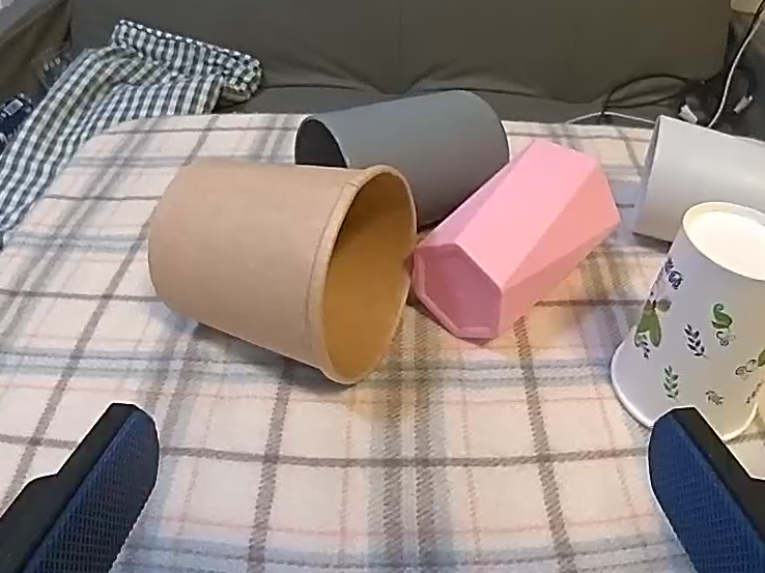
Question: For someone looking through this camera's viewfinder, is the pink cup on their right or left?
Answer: right

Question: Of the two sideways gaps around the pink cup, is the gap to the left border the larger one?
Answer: yes

